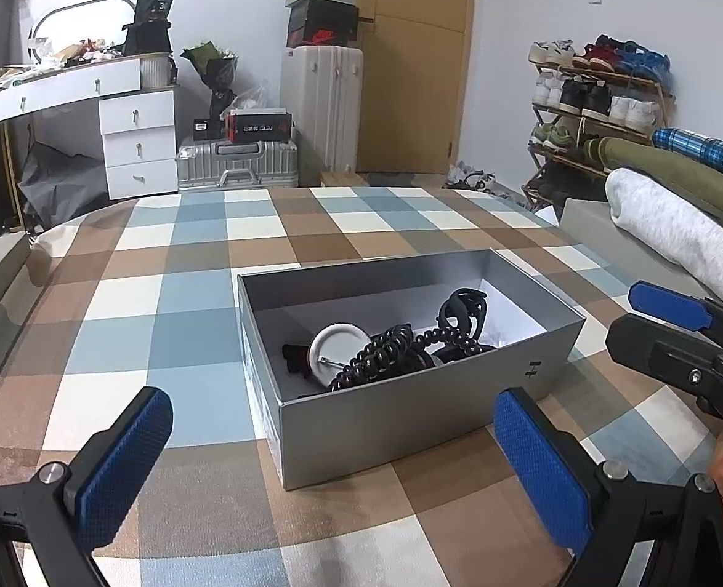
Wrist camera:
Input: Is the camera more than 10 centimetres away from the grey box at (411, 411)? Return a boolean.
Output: True
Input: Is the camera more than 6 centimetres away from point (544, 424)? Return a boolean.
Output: True
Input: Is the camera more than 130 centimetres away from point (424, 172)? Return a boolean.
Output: True
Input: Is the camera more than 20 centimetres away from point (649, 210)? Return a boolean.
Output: True
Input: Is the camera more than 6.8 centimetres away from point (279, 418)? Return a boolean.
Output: True
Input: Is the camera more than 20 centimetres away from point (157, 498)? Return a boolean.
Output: False
